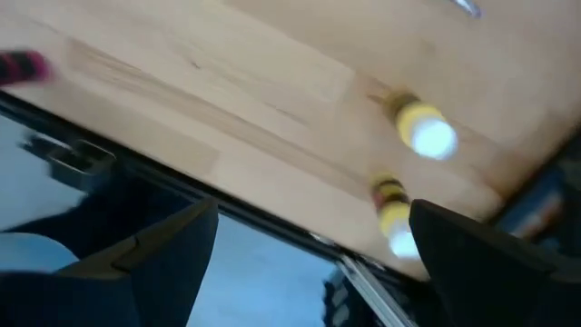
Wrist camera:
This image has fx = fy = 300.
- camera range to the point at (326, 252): 36.6 cm.
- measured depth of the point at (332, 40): 26.7 cm.
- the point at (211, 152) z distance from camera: 33.0 cm.
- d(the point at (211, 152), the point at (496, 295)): 29.8 cm.
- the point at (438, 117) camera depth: 20.0 cm.
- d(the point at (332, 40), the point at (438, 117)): 12.1 cm.
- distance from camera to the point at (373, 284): 35.0 cm.
